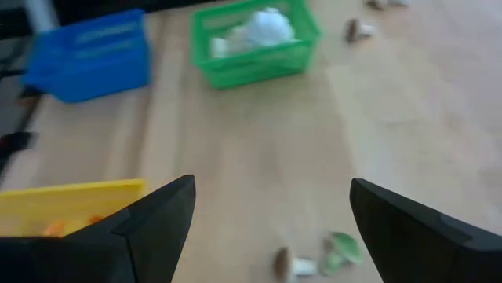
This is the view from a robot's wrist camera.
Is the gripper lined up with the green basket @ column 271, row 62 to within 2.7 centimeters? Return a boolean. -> false
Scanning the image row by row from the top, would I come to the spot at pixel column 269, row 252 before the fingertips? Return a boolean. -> False.
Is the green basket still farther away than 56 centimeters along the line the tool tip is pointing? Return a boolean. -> false
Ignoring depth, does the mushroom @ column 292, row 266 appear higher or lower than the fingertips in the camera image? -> The mushroom @ column 292, row 266 is lower in the camera image.
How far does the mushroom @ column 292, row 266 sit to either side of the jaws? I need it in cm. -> Measured sideways from the fingers, the position of the mushroom @ column 292, row 266 is 2 centimeters to the right.
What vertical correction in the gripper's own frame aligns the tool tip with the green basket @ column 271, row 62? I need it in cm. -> The up/down move of the end effector in its own frame that lines it up with the green basket @ column 271, row 62 is 4 centimeters up.
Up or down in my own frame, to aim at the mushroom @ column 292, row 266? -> In the wrist camera frame, the gripper points at the mushroom @ column 292, row 266 by going down.
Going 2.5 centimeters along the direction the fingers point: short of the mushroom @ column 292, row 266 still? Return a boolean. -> true
